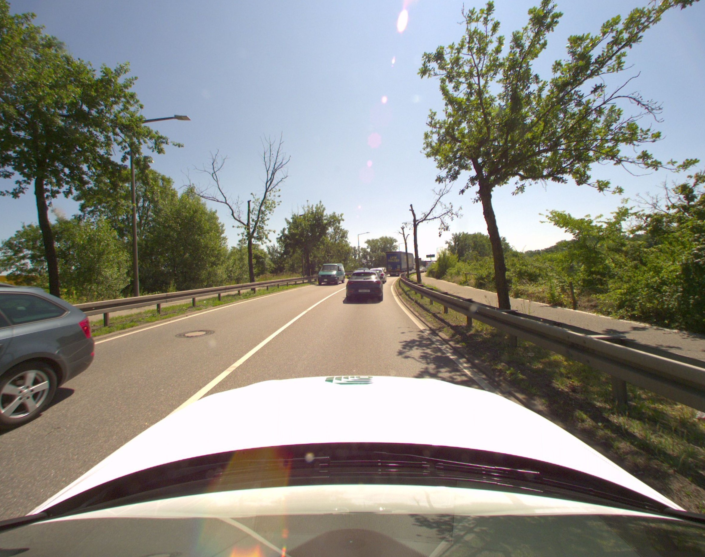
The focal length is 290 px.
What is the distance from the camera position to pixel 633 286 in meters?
6.62

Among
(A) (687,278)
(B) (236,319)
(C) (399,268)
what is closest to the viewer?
(A) (687,278)

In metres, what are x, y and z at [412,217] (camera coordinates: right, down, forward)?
(3.71, -3.78, 18.22)

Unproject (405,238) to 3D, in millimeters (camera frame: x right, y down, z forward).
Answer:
(5287, -4067, 29613)

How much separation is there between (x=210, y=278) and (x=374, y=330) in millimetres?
17681

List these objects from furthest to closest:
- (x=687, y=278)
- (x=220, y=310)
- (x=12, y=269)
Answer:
(x=12, y=269) → (x=220, y=310) → (x=687, y=278)

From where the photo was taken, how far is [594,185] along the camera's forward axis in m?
7.51

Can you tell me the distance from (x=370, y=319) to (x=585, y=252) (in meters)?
8.10

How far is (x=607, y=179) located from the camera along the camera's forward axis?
24.0ft

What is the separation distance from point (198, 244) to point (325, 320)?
48.5 feet

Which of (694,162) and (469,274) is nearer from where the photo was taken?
(694,162)

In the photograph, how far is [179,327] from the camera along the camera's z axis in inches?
307

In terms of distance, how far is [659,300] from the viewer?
6.24 m

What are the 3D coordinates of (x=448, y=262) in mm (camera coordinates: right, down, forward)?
(8992, -1486, 27809)

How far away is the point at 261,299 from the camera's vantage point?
48.8 feet

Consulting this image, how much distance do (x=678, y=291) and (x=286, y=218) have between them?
28.0 metres

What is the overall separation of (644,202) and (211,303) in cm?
1716

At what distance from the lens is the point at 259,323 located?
8.23 meters

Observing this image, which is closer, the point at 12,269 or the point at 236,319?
the point at 236,319

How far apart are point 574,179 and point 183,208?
20727 millimetres

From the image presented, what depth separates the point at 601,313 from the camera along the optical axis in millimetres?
7625

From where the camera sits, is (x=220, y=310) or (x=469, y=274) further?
(x=469, y=274)

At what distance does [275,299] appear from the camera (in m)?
14.9
